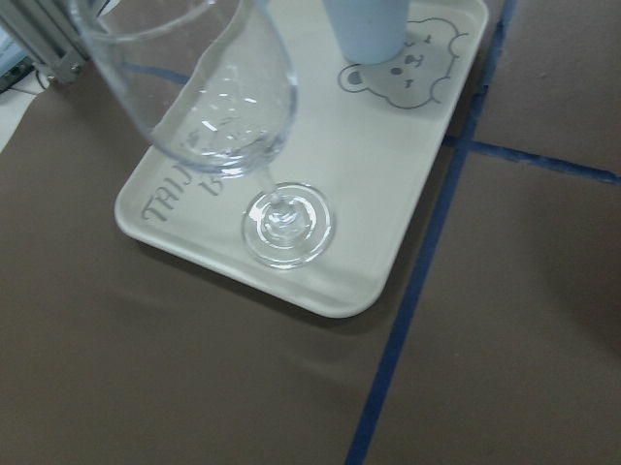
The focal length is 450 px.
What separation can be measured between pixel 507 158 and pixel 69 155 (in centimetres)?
37.2

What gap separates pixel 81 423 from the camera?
30.1 centimetres

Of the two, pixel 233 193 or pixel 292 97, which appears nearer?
pixel 292 97

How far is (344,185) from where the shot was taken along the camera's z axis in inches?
13.34

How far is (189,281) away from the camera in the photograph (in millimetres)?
331

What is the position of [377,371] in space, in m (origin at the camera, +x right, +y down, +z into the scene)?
(0.041, 0.084, 0.279)

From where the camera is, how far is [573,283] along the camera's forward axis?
0.28 meters

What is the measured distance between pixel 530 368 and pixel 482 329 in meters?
0.03

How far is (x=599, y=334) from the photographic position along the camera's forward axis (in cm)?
26.4

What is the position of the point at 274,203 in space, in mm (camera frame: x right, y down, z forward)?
(-27, -23, 335)

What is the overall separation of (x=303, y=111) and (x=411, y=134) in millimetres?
93

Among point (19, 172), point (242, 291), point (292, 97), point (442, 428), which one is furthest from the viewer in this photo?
point (19, 172)

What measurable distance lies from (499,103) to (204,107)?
250 millimetres

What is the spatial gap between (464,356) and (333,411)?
0.283 ft

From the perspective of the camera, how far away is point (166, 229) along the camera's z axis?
35.2 cm

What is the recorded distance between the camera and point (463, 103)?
35.2cm

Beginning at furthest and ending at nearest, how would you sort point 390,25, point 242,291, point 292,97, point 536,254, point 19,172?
point 19,172, point 390,25, point 242,291, point 536,254, point 292,97

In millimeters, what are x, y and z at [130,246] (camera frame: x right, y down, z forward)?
(-142, 9, 355)

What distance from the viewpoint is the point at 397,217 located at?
31.9cm

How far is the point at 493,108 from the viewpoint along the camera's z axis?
345 millimetres

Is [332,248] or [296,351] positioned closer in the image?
[296,351]

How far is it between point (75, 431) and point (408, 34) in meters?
0.40

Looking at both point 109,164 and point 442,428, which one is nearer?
point 442,428
